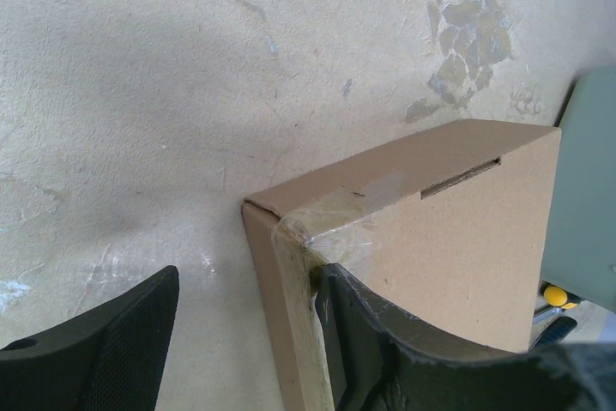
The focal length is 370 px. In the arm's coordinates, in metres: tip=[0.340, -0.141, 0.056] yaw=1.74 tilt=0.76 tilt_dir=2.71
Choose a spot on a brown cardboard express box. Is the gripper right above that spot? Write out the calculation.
Brown cardboard express box: at (425, 211)
Going straight down, the gripper lands at: (212, 236)
Gap right in the image ≈ 0.081 m
Gap up in the image ≈ 0.019 m
Image right, in the arm's axes = (cos(yaw), sin(yaw)) = (cos(1.74), sin(1.74)) = (-0.168, 0.986)
Image up, in the arm's axes = (-sin(yaw), cos(yaw)) = (-0.986, -0.168)
Move = gap right · image right + gap up · image up = 0.081 · (-0.168, 0.986) + 0.019 · (-0.986, -0.168) = (-0.032, 0.077) m
New position = tip + move = (0.340, -0.141) + (-0.032, 0.077) = (0.308, -0.064) m
Length of the move = √((-0.032)² + 0.077²) = 0.083 m
Lined up (within 0.02 m)? 0.083 ≥ 0.02, so no
